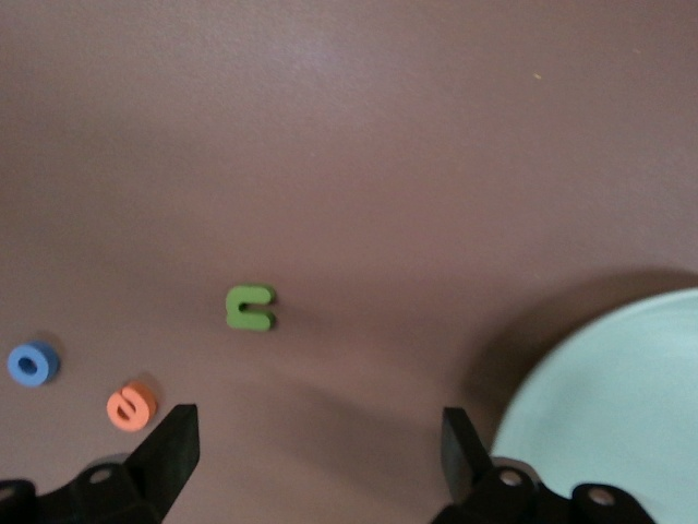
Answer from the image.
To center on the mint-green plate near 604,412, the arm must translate right.
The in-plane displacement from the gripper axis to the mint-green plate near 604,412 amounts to 0.144 m to the right and 0.024 m down.
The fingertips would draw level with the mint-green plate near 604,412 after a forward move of 0.051 m.
